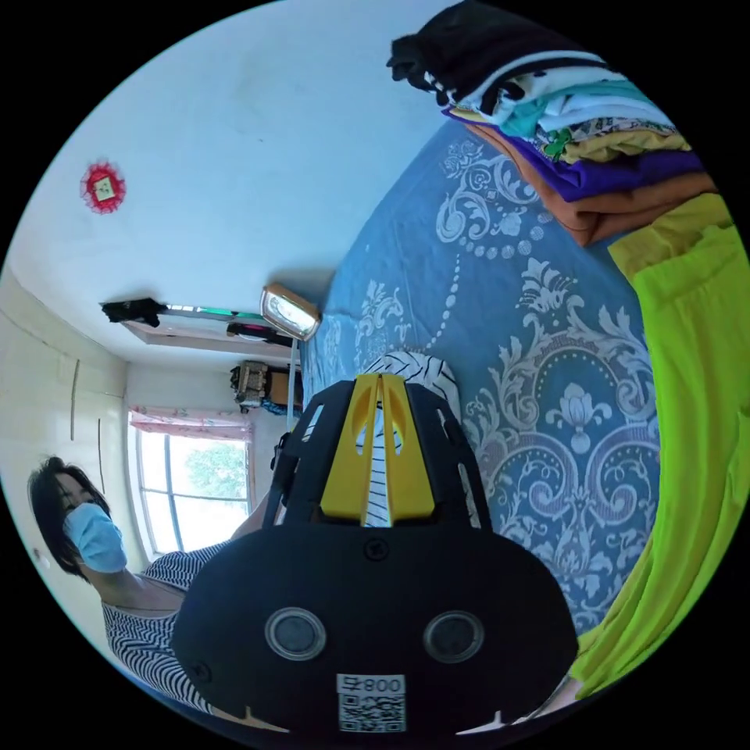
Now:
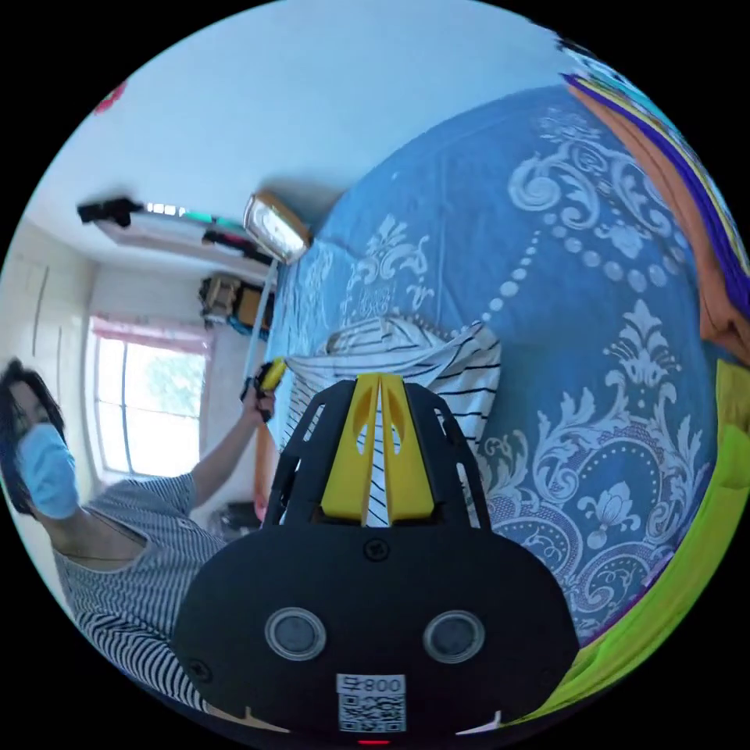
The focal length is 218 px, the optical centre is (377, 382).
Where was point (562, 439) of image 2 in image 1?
[511, 378]
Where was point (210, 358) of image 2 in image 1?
[251, 442]
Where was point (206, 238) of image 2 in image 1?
[230, 331]
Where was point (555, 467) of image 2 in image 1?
[516, 400]
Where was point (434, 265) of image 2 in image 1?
[406, 305]
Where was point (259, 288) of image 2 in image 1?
[286, 370]
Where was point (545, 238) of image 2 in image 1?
[463, 256]
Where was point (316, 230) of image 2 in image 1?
[322, 306]
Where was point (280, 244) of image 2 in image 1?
[295, 325]
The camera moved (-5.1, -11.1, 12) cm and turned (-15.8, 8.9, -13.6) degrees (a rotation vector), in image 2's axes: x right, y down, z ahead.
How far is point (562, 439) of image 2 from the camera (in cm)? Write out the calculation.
Same point in image 1: (511, 378)
Lens distortion: too large to triangulate
Depth ≈ 19.1 cm
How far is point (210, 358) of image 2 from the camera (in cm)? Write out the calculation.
Same point in image 1: (251, 442)
Lens distortion: too large to triangulate
Depth ≈ 355.5 cm
